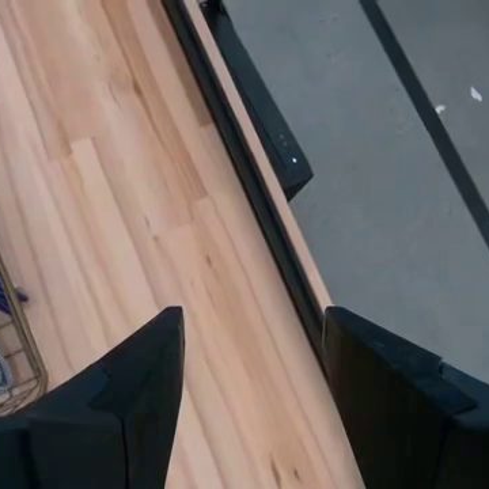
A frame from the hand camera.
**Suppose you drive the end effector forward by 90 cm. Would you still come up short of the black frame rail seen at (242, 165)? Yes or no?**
no

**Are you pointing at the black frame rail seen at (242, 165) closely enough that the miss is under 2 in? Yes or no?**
yes

